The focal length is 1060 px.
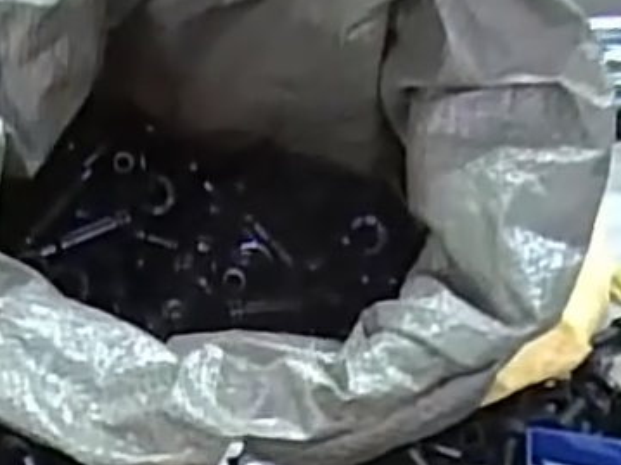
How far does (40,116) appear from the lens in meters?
0.55

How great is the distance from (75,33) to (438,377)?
0.842ft

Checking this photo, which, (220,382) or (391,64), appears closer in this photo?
(220,382)

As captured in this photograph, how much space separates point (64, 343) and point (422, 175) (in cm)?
18.4

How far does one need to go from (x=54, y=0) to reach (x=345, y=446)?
0.26 metres

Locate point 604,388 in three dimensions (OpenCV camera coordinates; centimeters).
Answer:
(16.3, 8.8, 62.3)

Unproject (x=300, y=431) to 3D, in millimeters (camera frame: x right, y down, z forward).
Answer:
(-4, 82, 435)

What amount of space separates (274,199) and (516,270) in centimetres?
33.6

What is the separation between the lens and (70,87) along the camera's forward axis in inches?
22.05

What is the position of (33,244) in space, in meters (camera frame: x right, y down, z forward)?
(-0.158, 0.006, 0.592)

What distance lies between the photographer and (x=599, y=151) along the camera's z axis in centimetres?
48.9

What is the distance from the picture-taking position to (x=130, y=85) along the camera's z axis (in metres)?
0.72

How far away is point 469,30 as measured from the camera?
19.66 inches

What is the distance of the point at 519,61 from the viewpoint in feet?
1.64

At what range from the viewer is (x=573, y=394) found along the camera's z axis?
60.6cm

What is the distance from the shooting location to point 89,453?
41.8cm

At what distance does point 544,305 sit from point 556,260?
26 millimetres

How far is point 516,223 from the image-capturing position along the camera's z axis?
0.48 m

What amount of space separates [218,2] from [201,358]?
0.23m

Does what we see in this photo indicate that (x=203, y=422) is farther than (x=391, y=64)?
No
